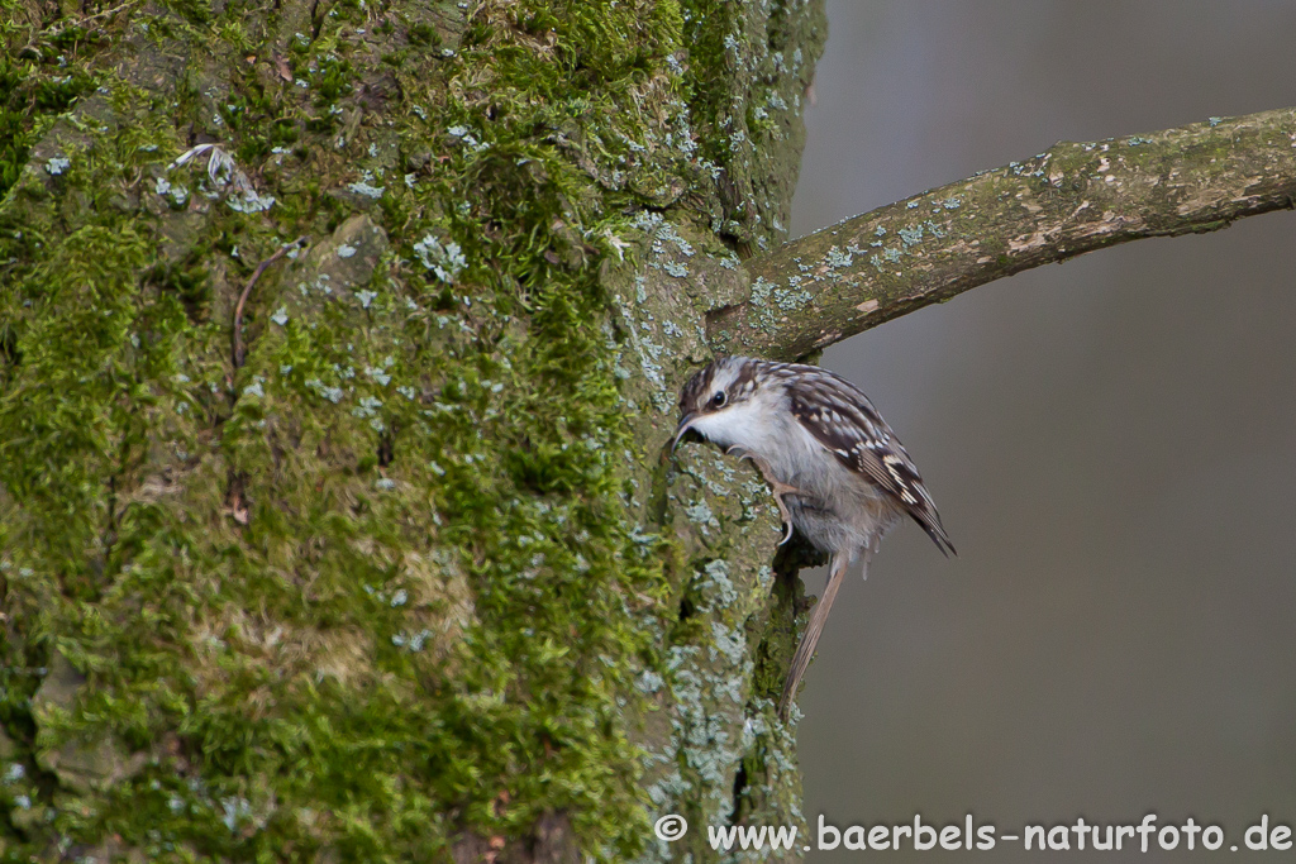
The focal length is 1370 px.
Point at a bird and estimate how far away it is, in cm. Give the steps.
Pixel: (811, 466)
Endpoints: (739, 357), (871, 555)
Span in the image = sqrt((871 - 739)**2 + (555 - 357)**2) = 238 px
True span ~ 5.8 cm
Depth = focal length * true span / span in the image = 1370 * 5.8 / 238 = 33.4 cm
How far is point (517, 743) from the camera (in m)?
0.208
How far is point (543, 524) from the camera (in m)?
0.221
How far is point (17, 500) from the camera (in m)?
0.209
